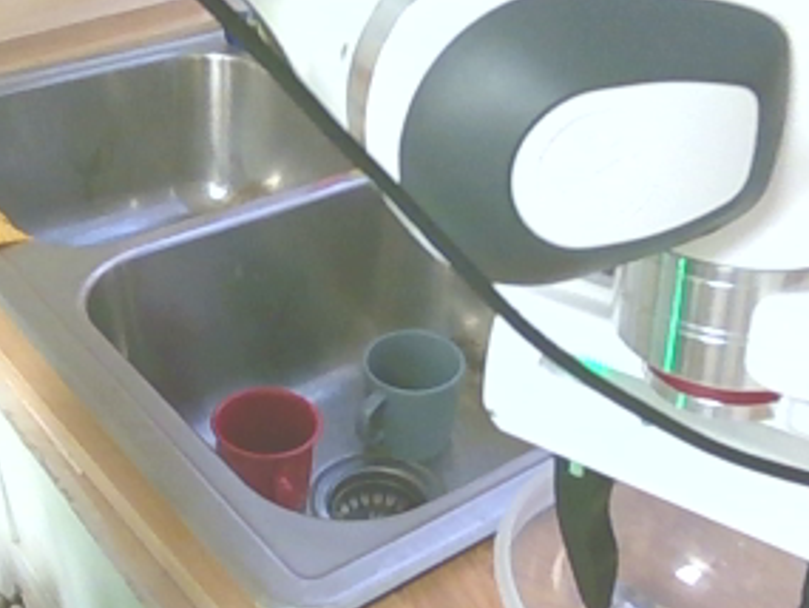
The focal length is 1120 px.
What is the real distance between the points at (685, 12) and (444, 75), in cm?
6.4
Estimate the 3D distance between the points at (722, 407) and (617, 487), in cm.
10.3
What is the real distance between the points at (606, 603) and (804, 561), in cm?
12.2
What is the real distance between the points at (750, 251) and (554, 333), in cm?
10.7
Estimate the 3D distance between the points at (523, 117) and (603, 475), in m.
0.23
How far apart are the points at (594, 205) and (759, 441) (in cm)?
14.8
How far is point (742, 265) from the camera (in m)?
0.34
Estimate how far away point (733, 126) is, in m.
0.30
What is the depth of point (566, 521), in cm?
49.2
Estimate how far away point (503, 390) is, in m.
0.47
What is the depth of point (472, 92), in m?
0.28
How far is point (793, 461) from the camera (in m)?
0.39
